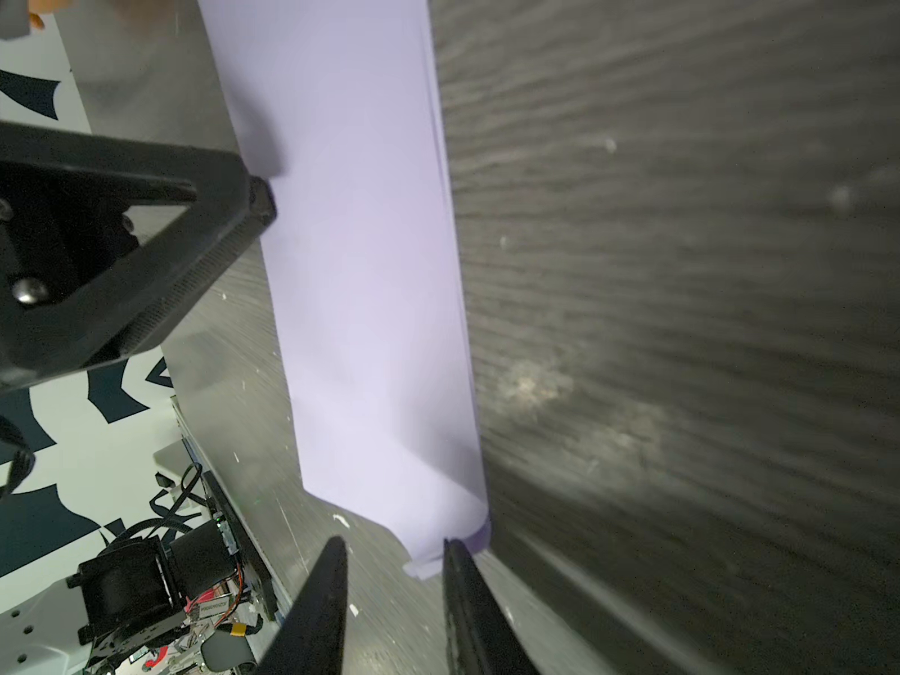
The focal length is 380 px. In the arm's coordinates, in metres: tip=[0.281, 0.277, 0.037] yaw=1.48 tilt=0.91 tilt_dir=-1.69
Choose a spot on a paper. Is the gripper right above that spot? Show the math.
Paper: pixel (327, 68)
Spot straight below the gripper: (447, 514)
Gap right in the image ≈ -0.038 m
Gap up in the image ≈ 0.101 m
Image right, in the arm's axes = (cos(yaw), sin(yaw)) = (cos(1.48), sin(1.48)) = (0.091, 0.996)
Image up, in the arm's axes = (-sin(yaw), cos(yaw)) = (-0.996, 0.091)
Move = gap right · image right + gap up · image up = -0.038 · (0.091, 0.996) + 0.101 · (-0.996, 0.091) = (-0.104, -0.029) m
New position = tip + move = (0.281, 0.277) + (-0.104, -0.029) = (0.177, 0.248) m
Distance to move = √((-0.104)² + (-0.029)²) = 0.108 m
Lined up (within 0.02 m)? 0.108 ≥ 0.02, so no
